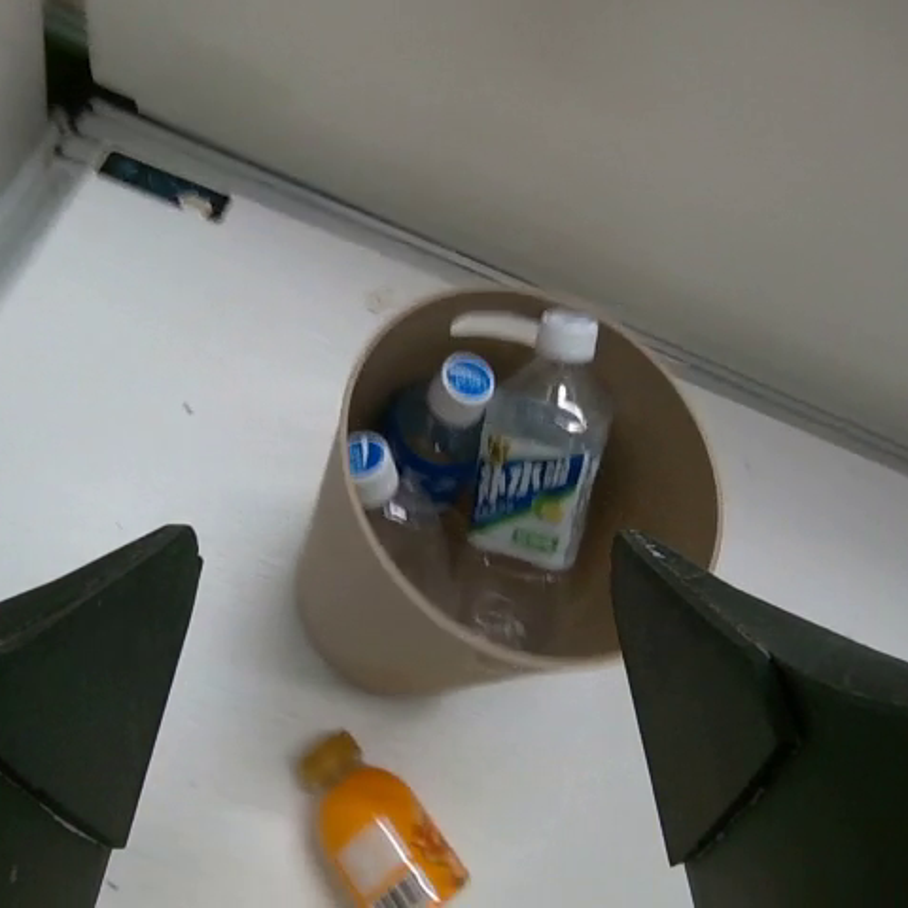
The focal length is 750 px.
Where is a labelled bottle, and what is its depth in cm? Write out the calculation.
Position in the image: (547, 417)
Opposite edges: (480, 464), (590, 490)
Apparent size = sqrt((590 - 480)^2 + (490 - 464)^2) = 113 px
Actual size: about 5.9 cm
Distance = focal length * actual size / apparent size = 750 * 5.9 / 113 = 39.2 cm
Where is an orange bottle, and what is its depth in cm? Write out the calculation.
Position in the image: (392, 859)
Opposite edges: (328, 859), (415, 799)
Apparent size = sqrt((415 - 328)^2 + (859 - 799)^2) = 106 px
Actual size: about 6.2 cm
Distance = focal length * actual size / apparent size = 750 * 6.2 / 106 = 43.9 cm
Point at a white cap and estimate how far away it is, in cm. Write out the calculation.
Position in the image: (464, 386)
Opposite edges: (445, 422), (478, 356)
Apparent size = sqrt((478 - 445)^2 + (422 - 356)^2) = 74 px
Actual size: about 3.9 cm
Distance = focal length * actual size / apparent size = 750 * 3.9 / 74 = 39.5 cm
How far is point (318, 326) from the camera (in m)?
0.623
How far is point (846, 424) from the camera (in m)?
0.764
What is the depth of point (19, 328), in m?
0.548
